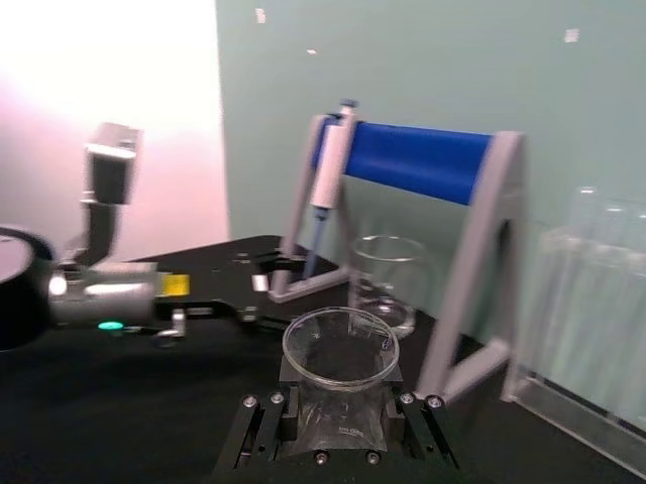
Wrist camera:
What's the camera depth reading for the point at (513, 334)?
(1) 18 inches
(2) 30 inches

1

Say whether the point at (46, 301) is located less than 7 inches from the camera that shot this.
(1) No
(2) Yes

1

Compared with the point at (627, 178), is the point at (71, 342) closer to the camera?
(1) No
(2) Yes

1

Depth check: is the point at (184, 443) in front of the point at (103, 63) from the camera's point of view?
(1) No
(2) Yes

2

